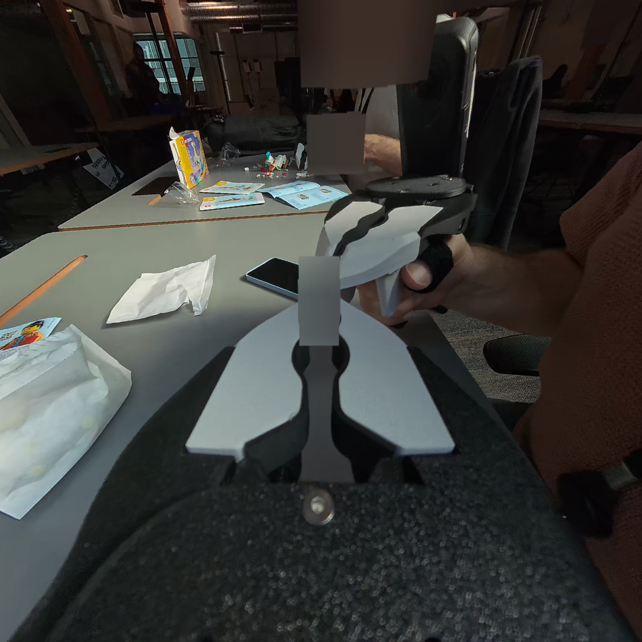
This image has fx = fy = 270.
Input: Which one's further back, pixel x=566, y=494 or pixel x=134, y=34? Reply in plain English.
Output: The farther one is pixel x=134, y=34.
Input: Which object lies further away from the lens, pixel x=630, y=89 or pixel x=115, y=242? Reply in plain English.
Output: Pixel x=630, y=89, by depth.
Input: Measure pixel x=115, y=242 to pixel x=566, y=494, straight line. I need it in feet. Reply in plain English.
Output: I get 2.5 feet.
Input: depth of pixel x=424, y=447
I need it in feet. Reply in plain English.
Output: The camera is 0.2 feet from pixel x=424, y=447.
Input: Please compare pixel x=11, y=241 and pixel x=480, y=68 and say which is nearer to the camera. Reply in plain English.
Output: Pixel x=11, y=241 is nearer.
